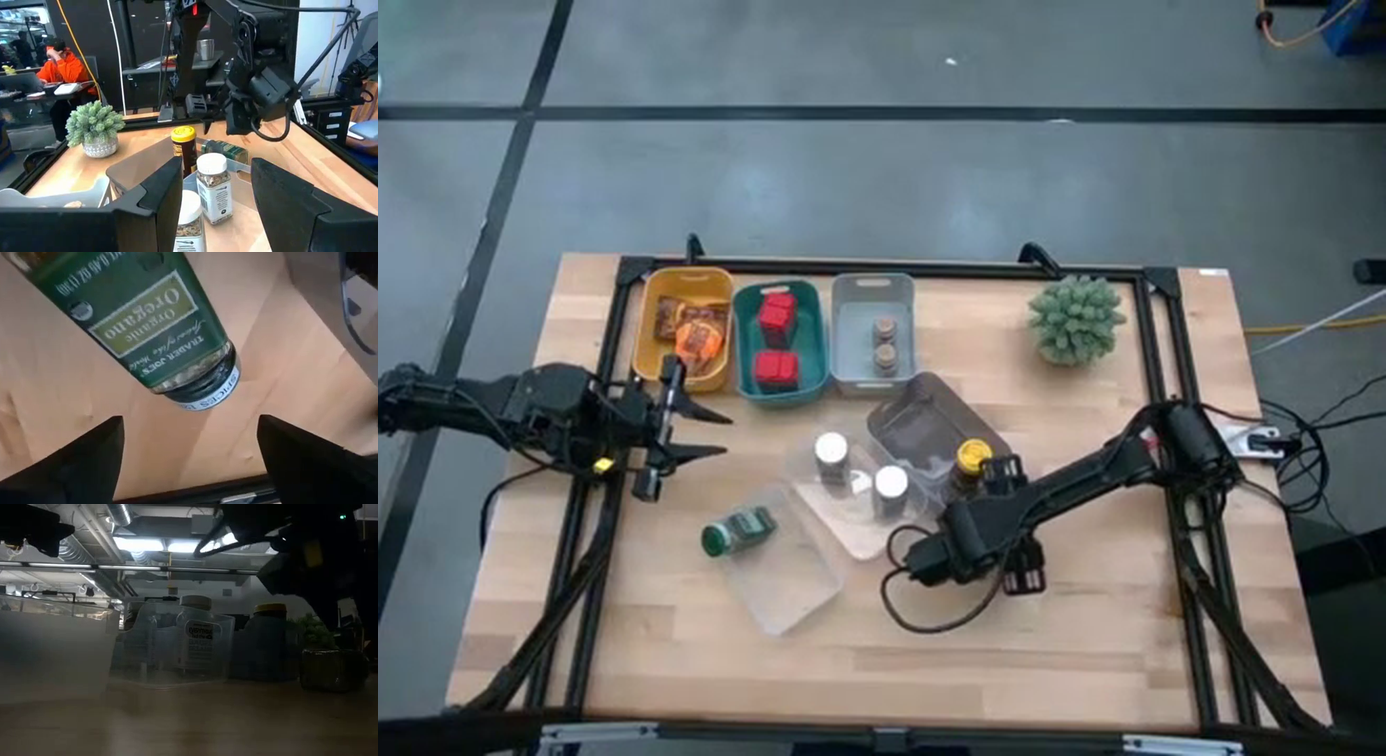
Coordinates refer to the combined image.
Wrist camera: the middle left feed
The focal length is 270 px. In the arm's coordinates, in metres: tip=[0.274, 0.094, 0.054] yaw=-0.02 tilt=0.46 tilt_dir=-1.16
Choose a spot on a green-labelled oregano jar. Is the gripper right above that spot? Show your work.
Green-labelled oregano jar: at (142, 310)
Spot straight below the gripper: (178, 390)
Offset right in the picture ≈ -0.015 m
Offset up in the picture ≈ 0.044 m
Picture right, in the arm's axes = (cos(yaw), sin(yaw)) = (cos(-0.02), sin(-0.02)) = (1.000, -0.020)
Picture up, in the arm's axes = (-sin(yaw), cos(yaw)) = (0.020, 1.000)
Move = offset right * picture right + offset up * picture up = -0.015 * (1.000, -0.020) + 0.044 * (0.020, 1.000) = (-0.014, 0.044) m
New position = tip + move = (0.274, 0.094) + (-0.014, 0.044) = (0.260, 0.138) m
Distance to move = sqrt((-0.014)^2 + 0.044^2) = 0.046 m
Lined up (within 0.02 m)? 0.046 >= 0.02, so no
